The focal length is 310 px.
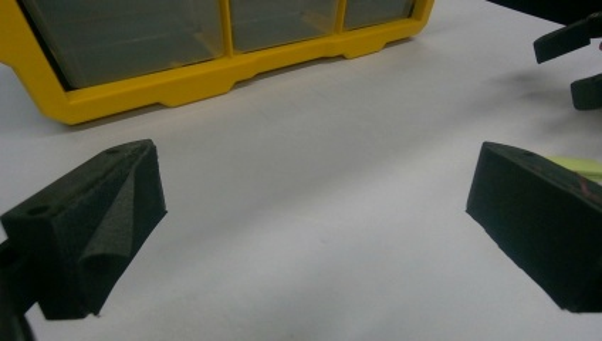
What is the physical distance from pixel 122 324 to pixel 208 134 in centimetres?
13.4

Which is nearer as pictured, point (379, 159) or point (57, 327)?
point (57, 327)

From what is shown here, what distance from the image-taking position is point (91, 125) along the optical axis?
0.225 meters

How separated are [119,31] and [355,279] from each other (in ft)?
0.716

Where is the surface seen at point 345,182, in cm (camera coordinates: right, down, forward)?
(2.9, 0.8, 20.1)

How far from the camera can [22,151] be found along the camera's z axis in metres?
0.201

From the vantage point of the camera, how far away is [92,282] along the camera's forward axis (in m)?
0.060

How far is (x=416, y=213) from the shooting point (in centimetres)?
18.6

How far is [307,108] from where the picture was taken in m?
0.261

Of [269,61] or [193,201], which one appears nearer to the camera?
[193,201]

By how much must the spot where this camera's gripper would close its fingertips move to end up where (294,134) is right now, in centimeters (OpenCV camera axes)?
(-1.0, -2.3, 12.6)

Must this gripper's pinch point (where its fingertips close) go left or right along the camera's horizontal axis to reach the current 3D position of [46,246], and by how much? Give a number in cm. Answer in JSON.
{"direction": "left", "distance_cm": 4.9}

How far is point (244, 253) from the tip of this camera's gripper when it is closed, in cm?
7.7

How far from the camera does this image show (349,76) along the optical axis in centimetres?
30.9

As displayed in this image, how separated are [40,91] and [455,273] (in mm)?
264

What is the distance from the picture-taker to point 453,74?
1.075 ft

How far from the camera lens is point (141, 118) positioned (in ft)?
0.770

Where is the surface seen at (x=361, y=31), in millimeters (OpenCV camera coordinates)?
(64, -148, 328)

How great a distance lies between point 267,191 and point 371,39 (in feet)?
0.770

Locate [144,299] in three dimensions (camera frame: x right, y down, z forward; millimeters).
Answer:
(-71, 58, 139)

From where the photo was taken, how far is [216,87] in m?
0.260

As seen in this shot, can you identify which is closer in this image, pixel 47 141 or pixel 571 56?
pixel 47 141

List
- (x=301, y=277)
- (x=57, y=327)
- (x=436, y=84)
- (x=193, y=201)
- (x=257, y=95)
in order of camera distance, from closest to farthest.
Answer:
1. (x=57, y=327)
2. (x=301, y=277)
3. (x=193, y=201)
4. (x=257, y=95)
5. (x=436, y=84)

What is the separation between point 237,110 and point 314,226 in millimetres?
128

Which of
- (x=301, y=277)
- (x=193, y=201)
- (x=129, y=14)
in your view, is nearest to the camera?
(x=301, y=277)

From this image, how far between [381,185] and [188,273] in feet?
0.412

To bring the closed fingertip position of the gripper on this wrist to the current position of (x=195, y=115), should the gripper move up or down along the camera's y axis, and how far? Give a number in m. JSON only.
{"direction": "up", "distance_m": 0.039}
